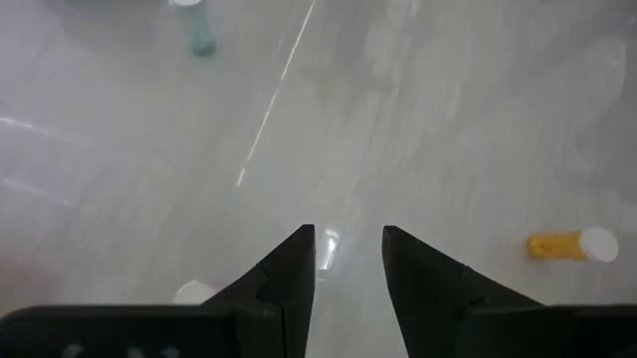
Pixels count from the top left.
Lateral offset direction of the round white cap seen at <598, 242> relative to the TCP: left or right? Tell me briefly.
Should be right.
